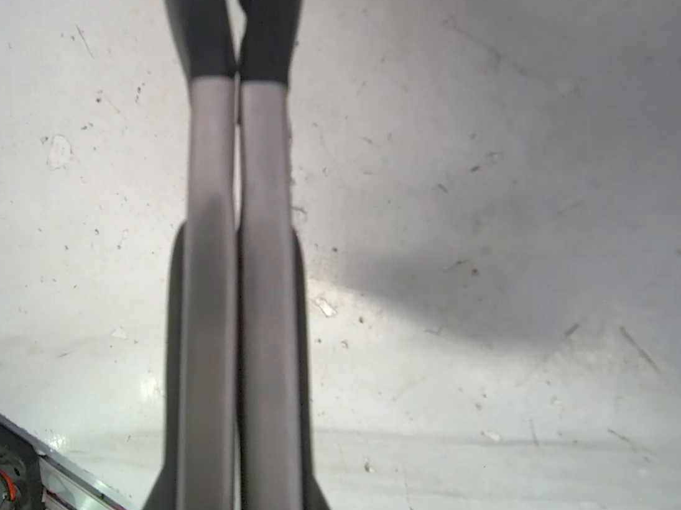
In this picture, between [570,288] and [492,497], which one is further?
[492,497]

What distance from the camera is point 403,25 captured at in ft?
0.36

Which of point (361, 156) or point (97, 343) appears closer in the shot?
point (361, 156)

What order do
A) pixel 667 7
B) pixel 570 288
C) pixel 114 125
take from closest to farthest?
pixel 667 7
pixel 570 288
pixel 114 125

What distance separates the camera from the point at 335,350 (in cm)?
14.5

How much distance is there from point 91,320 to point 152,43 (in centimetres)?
12.3

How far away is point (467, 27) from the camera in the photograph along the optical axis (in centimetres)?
10.8

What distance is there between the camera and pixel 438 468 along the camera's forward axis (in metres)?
0.15

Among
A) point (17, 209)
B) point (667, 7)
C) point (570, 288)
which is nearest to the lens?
point (667, 7)

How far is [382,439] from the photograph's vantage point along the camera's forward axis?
0.15m

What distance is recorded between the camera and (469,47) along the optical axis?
0.357 feet

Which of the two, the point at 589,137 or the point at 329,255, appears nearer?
the point at 589,137

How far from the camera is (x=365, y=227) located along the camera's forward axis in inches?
5.08

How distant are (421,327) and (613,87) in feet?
0.23

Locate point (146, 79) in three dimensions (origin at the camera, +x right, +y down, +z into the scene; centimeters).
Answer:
(-6.7, -5.8, 13.3)

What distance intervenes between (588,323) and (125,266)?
153 mm

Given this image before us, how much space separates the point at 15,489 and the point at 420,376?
27.8 cm

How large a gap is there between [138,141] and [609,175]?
0.14 metres

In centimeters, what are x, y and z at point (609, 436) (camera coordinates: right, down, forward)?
(6.5, 4.3, 13.0)

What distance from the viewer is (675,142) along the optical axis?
106 mm

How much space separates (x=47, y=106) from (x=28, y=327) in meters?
0.12

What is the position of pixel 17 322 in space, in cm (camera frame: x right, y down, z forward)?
(-17.9, 3.7, 20.0)

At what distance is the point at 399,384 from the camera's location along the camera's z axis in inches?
5.59
